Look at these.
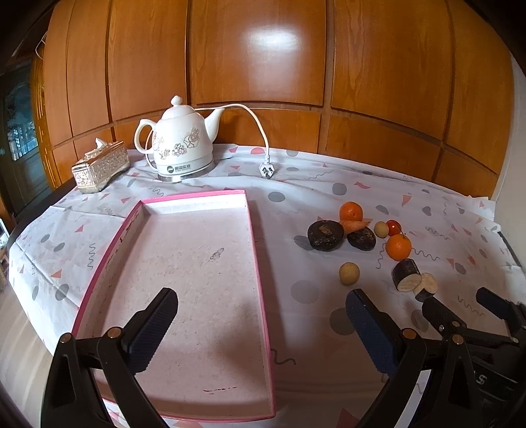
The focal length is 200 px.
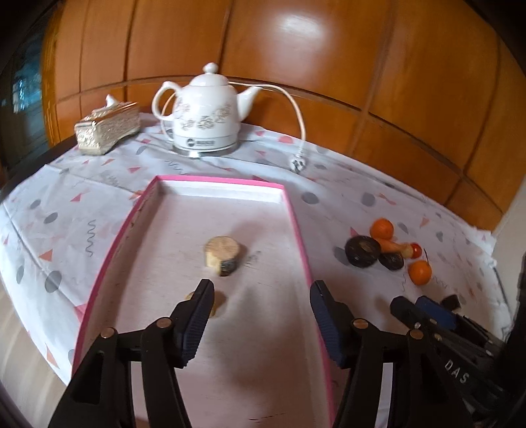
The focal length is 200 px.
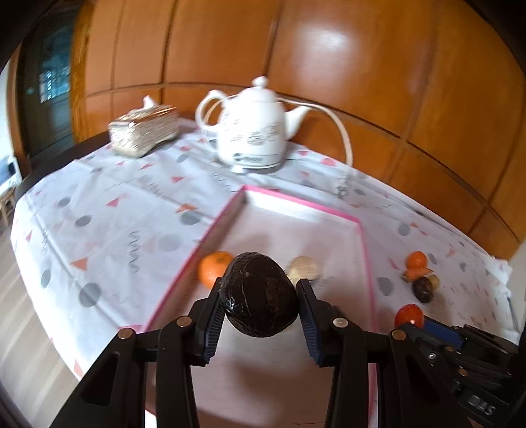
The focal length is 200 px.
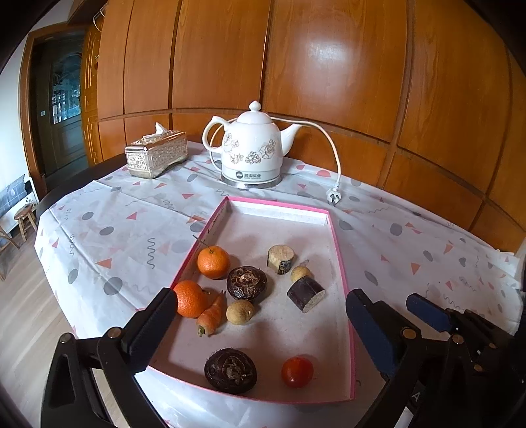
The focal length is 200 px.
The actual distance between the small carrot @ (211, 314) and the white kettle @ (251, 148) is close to three hundred thirty-seven millimetres.
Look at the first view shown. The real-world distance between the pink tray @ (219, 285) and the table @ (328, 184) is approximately two hundred ninety-four millimetres.
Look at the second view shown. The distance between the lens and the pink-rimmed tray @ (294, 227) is two hundred thirty-six millimetres.
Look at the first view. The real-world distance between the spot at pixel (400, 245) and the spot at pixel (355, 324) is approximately two hundred seven millimetres.
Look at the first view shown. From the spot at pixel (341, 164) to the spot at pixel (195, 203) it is three hundred eighty-eight millimetres.
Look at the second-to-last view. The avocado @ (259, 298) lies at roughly ninety-three millimetres from the camera.
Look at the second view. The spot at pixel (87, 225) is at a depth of two hundred three millimetres.
